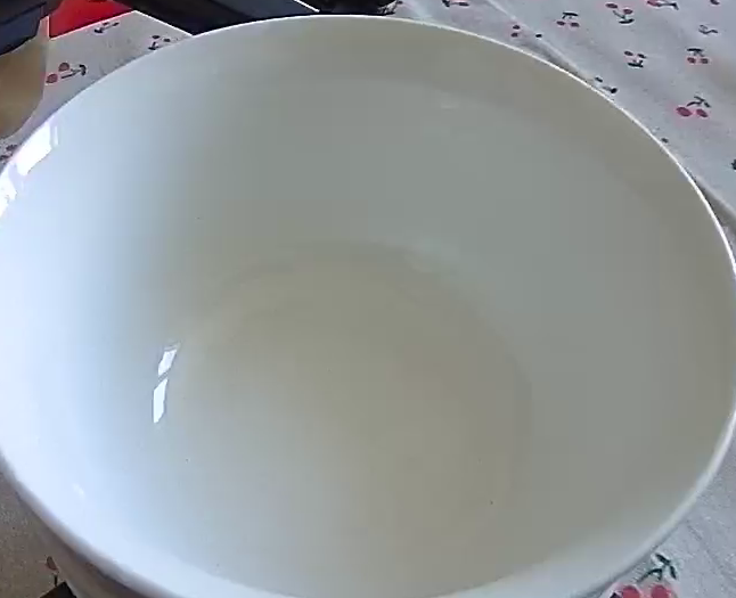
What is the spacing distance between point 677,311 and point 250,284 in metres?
0.070

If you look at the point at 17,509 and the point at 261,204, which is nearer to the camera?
the point at 261,204

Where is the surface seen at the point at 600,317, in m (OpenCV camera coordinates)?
(0.035, 0.002, 0.126)

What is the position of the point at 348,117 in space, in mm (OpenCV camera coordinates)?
(-3, -31, 143)

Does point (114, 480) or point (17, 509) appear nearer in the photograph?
point (114, 480)

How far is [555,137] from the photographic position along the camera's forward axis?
0.135 m

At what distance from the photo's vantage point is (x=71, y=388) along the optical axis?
0.111m

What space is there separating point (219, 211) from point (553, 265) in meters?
0.055

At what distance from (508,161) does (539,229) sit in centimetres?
1.3

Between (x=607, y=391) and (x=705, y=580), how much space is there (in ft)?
0.396

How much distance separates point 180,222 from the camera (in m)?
0.136

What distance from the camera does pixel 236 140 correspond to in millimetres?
139

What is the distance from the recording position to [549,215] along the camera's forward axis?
5.35 inches

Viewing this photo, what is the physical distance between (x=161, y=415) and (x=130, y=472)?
0.047ft

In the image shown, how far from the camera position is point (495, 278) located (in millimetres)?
142

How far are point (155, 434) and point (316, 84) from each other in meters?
0.063

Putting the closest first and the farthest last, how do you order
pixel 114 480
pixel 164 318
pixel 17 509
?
pixel 114 480
pixel 164 318
pixel 17 509

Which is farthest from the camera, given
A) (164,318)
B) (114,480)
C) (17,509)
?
(17,509)

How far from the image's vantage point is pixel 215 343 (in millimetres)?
138

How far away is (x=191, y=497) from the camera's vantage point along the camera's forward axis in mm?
122

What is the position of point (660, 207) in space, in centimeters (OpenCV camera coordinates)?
(4.3, -1.4, 12.1)

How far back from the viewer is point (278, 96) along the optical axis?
13.9 cm
